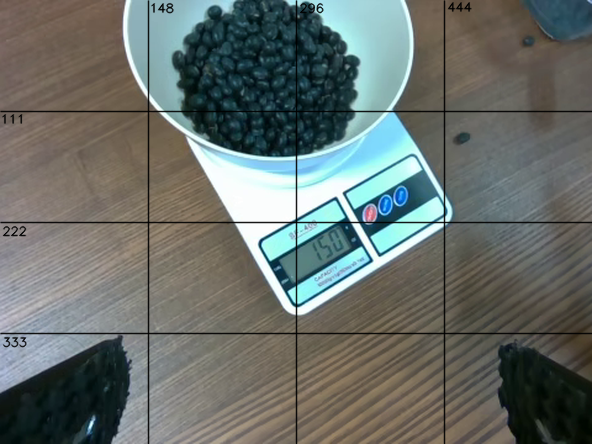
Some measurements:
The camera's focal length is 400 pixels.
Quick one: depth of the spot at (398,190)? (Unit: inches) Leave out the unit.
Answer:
11.9
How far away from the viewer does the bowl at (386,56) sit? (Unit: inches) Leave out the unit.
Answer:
10.3
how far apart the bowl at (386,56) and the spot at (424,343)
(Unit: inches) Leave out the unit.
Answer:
8.3
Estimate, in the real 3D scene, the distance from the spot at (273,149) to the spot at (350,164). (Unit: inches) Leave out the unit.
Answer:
2.5
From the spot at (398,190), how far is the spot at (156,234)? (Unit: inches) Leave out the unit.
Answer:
7.3
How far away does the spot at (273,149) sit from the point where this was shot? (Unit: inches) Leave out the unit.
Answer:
10.8
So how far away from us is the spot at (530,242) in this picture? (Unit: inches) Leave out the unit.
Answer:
12.8
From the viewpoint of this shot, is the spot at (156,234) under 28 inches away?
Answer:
yes
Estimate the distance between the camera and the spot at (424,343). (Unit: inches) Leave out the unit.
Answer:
11.9
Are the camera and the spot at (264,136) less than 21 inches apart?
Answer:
yes
